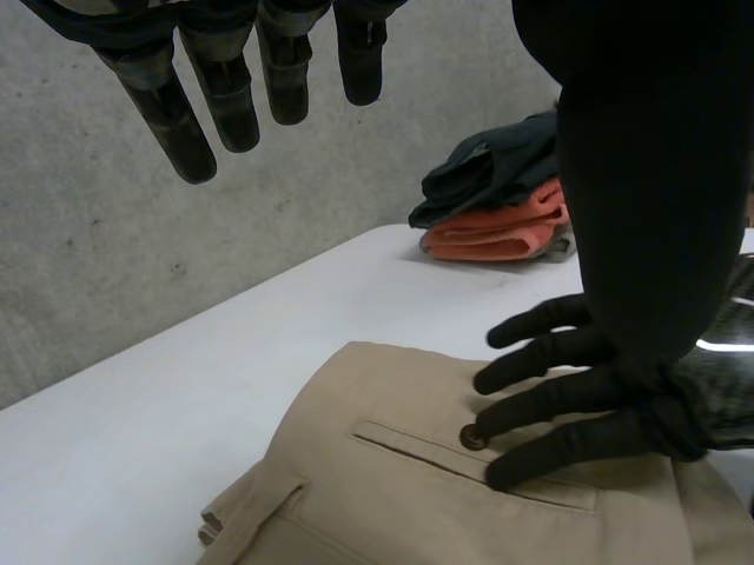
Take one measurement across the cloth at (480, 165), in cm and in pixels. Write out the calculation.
Real size ≈ 8.5 cm
Edges: (471, 137), (494, 206)
Apparent size = √((494 − 471)² + (206 − 137)²) = 73 px
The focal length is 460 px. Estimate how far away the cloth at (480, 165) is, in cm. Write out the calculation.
Depth = focal length × real size / apparent size = 460 × 8.5 / 73 = 53.6 cm
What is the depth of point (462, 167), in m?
0.59
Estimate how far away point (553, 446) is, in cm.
21.7
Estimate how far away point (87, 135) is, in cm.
55.4
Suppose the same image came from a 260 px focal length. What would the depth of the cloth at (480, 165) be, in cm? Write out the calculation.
Depth = focal length × real size / apparent size = 260 × 8.5 / 73 = 30.3 cm
